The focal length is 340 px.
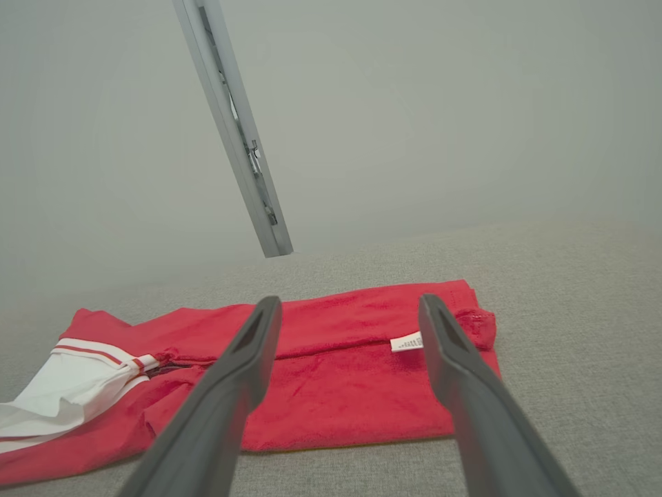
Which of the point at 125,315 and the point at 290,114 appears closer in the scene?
the point at 125,315

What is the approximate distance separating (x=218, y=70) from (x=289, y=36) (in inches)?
6.17

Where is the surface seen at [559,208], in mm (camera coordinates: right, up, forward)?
(492, 86, 708)

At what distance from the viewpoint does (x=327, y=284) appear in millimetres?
391

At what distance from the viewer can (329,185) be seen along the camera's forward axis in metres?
0.76

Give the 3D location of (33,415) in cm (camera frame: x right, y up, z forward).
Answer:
(-22.0, -12.3, 25.1)

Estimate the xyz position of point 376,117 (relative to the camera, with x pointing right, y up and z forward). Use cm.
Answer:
(9.2, 26.1, 67.8)

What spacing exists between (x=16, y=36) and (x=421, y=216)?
907mm

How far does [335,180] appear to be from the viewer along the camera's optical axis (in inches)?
29.51

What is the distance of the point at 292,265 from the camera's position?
0.47 meters

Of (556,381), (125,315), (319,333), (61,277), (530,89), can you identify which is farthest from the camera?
(61,277)

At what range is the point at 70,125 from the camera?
29.12 inches

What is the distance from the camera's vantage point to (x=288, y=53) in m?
0.65

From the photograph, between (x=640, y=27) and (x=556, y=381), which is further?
(x=640, y=27)

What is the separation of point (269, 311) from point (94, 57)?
83.0 cm

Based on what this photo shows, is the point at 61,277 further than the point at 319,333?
Yes

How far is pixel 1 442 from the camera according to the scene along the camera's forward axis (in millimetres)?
244

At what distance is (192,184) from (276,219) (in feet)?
0.65

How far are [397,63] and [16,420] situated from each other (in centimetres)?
70.5

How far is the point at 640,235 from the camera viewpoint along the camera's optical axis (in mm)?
359

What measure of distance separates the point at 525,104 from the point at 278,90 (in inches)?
18.92

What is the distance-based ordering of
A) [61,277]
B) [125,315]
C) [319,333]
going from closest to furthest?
[319,333] < [125,315] < [61,277]

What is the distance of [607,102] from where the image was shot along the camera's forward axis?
0.61m
